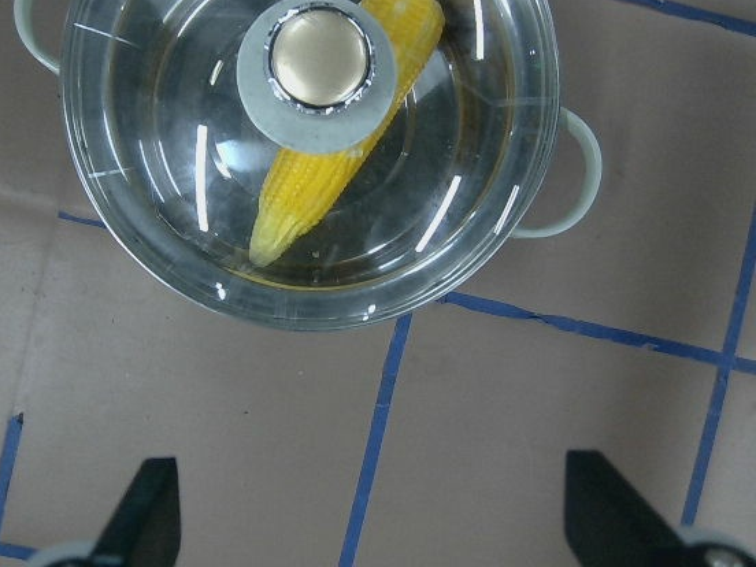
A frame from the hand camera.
> Report fingertip-to-corn located at (304, 184) range. Use millimetres. Roughly is fine.
200mm, roughly.
> Where do I need to move, side to side and up and down, to be pointing at the lid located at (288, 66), in millimetres? Roughly is fine.
About 25mm left and 114mm up.
> How far ahead of the fingertips, along the gripper's axis, is the lid, in millimetres? Roughly is fine.
The lid is 102mm ahead.
